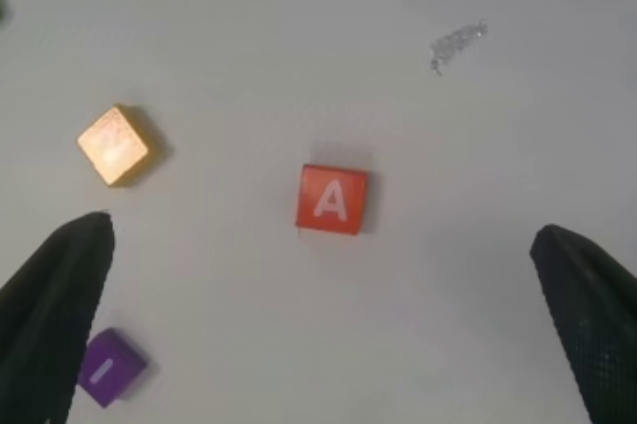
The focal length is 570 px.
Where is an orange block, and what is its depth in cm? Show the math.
Location: (335, 187)
Opposite edges: (327, 231), (336, 168)
Span in pixels = sqrt((336 - 327)^2 + (231 - 168)^2) = 64 px
Physical span: about 2.9 cm
Depth = focal length * physical span / span in pixels = 570 * 2.9 / 64 = 25.8 cm
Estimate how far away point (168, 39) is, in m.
0.28
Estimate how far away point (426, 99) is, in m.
0.27
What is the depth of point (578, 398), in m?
0.28
